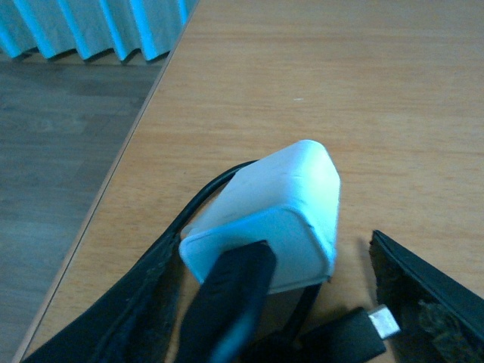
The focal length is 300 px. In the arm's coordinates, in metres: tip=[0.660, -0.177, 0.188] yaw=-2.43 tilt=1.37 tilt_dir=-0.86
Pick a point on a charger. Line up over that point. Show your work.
Charger: pixel (280, 200)
Spot straight below the gripper: (268, 249)
Offset right in the image ≈ 0.000 m
Offset up in the image ≈ -0.006 m (as if seen from straight overhead; perspective puts the point's pixel above the landing spot)
Image right, in the arm's axes = (cos(yaw), sin(yaw)) = (cos(-2.43), sin(-2.43)) = (-0.757, -0.653)
Image up, in the arm's axes = (-sin(yaw), cos(yaw)) = (0.653, -0.757)
Move = offset right * image right + offset up * image up = 0.000 * (-0.757, -0.653) + (-0.006) * (0.653, -0.757) = (-0.004, 0.005) m
New position = tip + move = (0.660, -0.177) + (-0.004, 0.005) = (0.656, -0.172) m
Length of the move = sqrt((-0.004)^2 + 0.005^2) = 0.006 m
Lined up already (within 0.02 m)? 0.006 < 0.02, so yes
